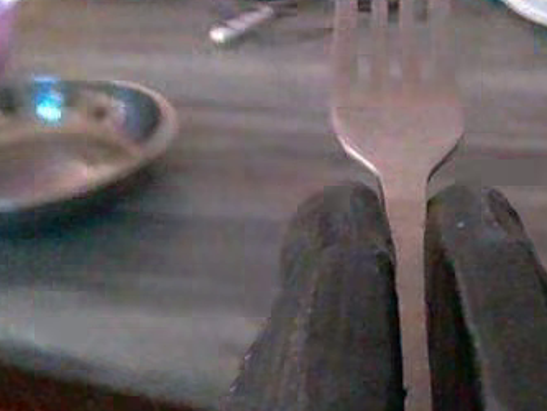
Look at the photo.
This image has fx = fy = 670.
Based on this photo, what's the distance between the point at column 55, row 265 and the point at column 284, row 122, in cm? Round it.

16 cm

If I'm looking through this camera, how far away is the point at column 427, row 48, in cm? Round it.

12 cm

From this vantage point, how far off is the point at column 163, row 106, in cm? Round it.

34 cm

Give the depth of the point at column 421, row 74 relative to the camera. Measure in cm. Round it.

12 cm

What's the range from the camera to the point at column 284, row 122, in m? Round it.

0.39 m

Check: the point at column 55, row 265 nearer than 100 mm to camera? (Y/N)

N

